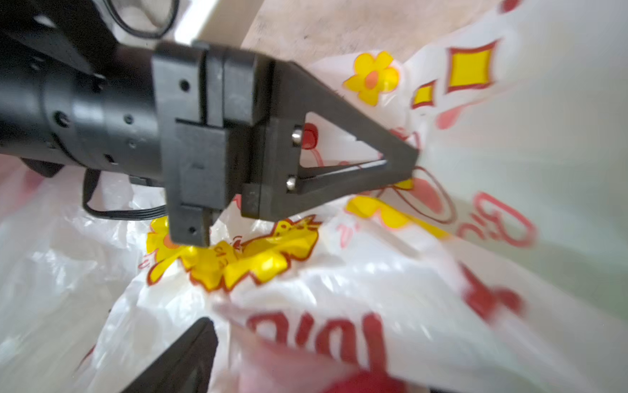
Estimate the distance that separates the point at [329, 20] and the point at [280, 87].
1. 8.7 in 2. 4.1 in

1. 8.7 in

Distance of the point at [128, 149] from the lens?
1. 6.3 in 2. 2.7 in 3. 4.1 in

3. 4.1 in

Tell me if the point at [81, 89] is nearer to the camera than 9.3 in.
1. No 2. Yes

2. Yes

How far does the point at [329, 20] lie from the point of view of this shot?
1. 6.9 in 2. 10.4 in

2. 10.4 in

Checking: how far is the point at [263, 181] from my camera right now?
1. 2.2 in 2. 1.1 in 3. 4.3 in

3. 4.3 in

